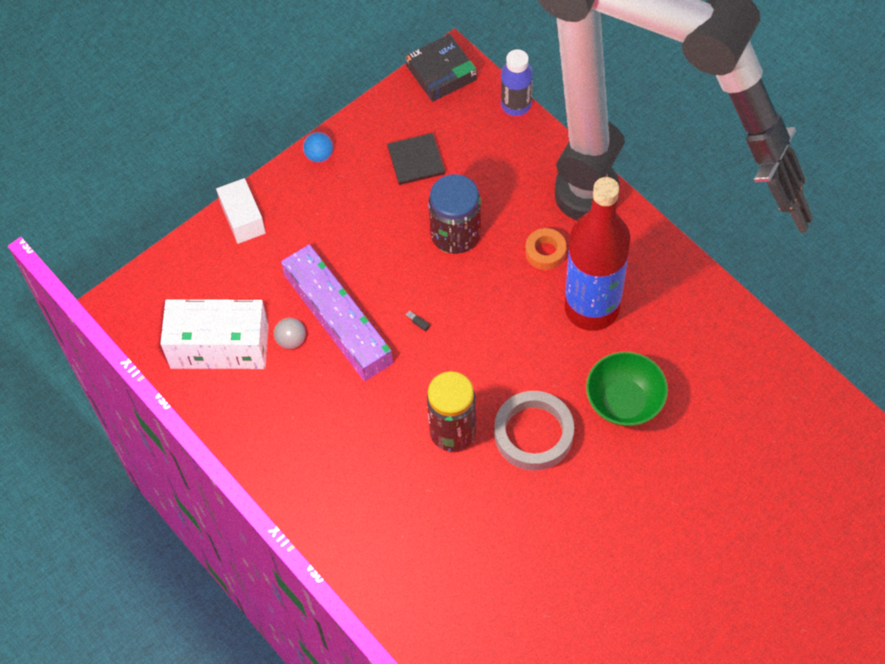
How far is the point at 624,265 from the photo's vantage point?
2.051 metres

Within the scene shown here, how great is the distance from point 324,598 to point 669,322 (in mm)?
654

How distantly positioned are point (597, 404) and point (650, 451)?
0.300 ft

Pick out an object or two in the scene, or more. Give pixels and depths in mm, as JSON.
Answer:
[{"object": "bottle", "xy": [516, 84], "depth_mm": 2273}]

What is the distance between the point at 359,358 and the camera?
6.953 ft

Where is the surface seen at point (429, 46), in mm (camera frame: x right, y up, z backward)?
(-19, 422, -2368)

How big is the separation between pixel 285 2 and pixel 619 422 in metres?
1.490

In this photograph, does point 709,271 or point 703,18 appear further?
point 709,271

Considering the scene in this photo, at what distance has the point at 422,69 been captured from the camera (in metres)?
2.349

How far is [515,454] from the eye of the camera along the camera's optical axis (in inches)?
81.44

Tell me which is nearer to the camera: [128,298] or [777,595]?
[777,595]

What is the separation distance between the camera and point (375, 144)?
232.4 centimetres

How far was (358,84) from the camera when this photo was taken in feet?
10.236

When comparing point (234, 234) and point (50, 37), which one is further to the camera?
point (50, 37)

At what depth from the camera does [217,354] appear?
212.5 cm

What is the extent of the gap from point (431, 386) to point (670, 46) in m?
1.382

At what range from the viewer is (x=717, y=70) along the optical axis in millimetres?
1899

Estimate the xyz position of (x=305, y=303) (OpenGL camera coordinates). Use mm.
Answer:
(-189, 39, -2205)
